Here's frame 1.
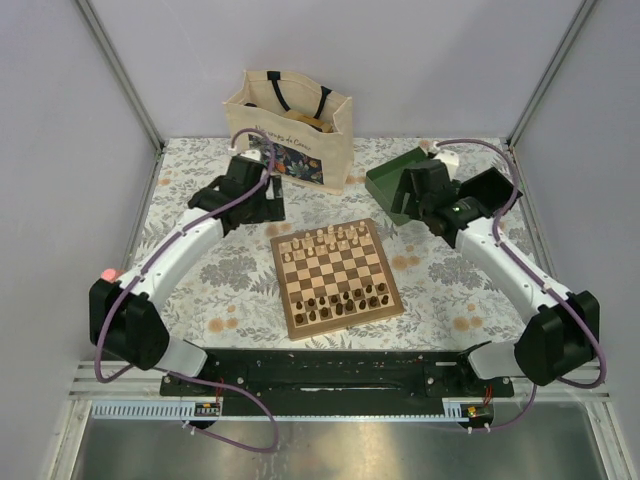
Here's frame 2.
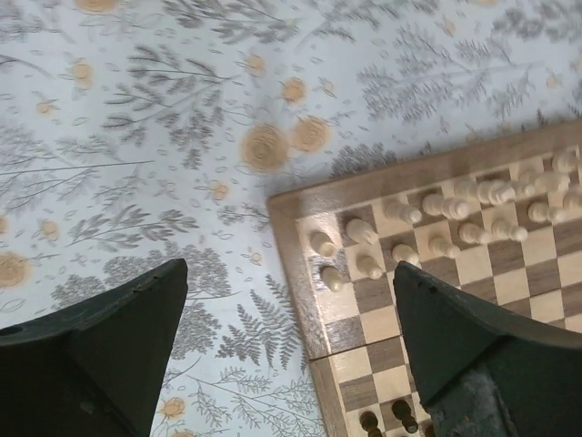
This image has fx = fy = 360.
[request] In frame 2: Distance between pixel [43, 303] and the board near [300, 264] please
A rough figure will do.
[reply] 225 mm.
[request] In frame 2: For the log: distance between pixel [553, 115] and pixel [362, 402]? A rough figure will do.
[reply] 313 mm.
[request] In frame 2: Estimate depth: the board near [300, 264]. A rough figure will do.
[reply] 292 mm.
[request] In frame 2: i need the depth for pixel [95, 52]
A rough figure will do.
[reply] 280 mm.
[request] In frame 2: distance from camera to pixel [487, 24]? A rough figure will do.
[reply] 304 mm.
